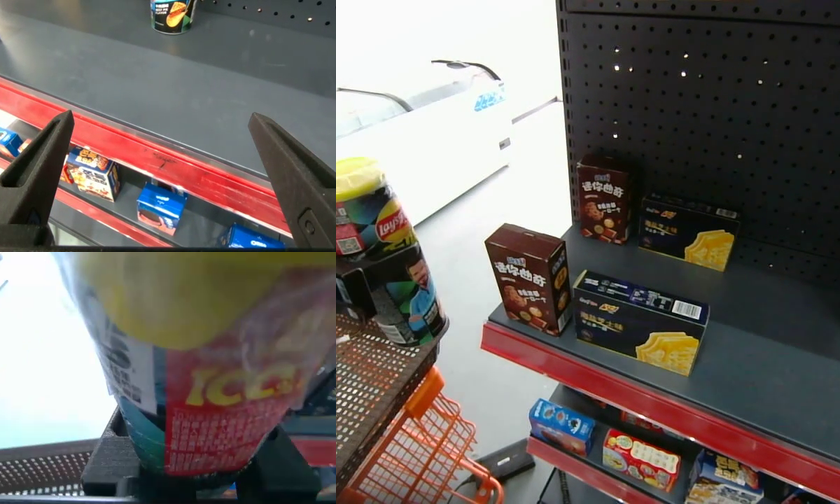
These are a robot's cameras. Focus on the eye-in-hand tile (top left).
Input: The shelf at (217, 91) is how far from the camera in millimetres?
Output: The shelf at (217, 91) is at a depth of 321 mm.
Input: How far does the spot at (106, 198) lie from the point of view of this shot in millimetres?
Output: From where the picture was taken, the spot at (106, 198) is about 572 mm away.
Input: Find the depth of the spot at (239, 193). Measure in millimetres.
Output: The camera is separated from the spot at (239, 193) by 269 mm.
